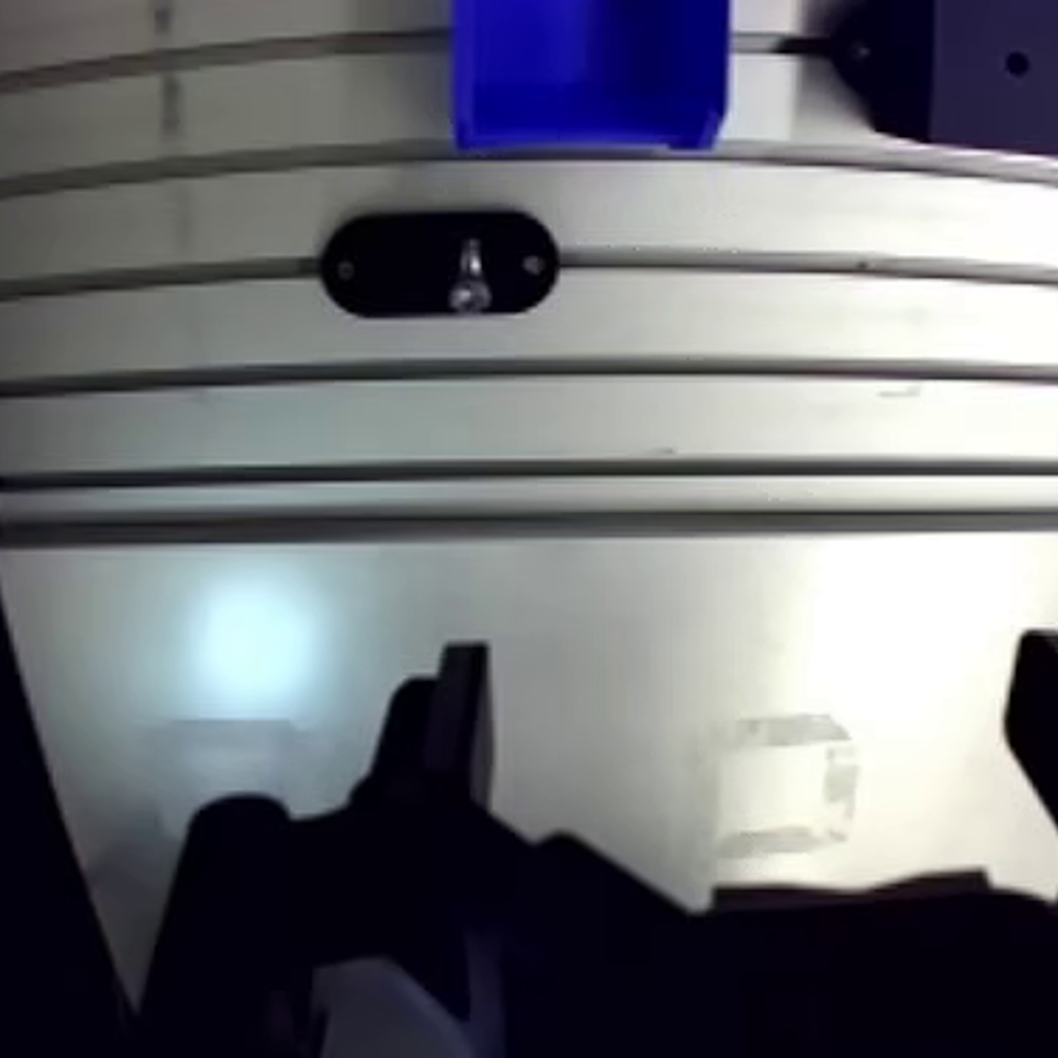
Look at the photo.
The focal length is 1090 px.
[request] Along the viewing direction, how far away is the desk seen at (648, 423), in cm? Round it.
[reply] 50
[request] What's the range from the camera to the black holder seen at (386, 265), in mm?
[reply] 456
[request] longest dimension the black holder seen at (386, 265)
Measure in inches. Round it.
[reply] 4
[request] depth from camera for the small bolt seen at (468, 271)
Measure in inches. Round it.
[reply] 17
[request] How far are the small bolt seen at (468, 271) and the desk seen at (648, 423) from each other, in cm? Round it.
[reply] 12
